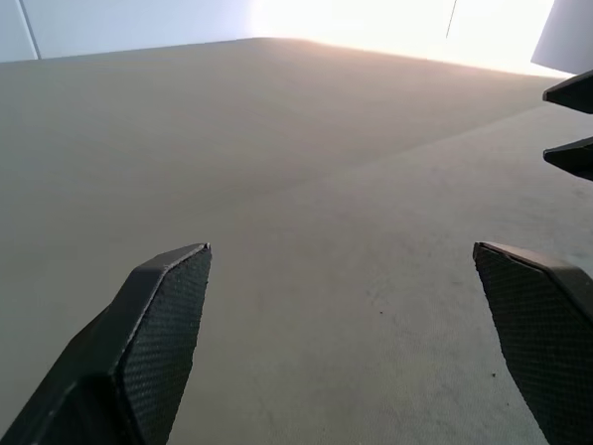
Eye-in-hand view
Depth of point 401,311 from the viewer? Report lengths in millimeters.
It's about 193 mm away.
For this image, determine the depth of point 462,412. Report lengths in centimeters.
Roughly 15.0 cm.
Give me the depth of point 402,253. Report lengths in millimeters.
About 229 mm from the camera.
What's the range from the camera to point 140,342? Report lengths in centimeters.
6.4 cm or so.
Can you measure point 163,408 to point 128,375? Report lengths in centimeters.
Just about 1.5 cm.
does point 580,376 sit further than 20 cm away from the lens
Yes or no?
no
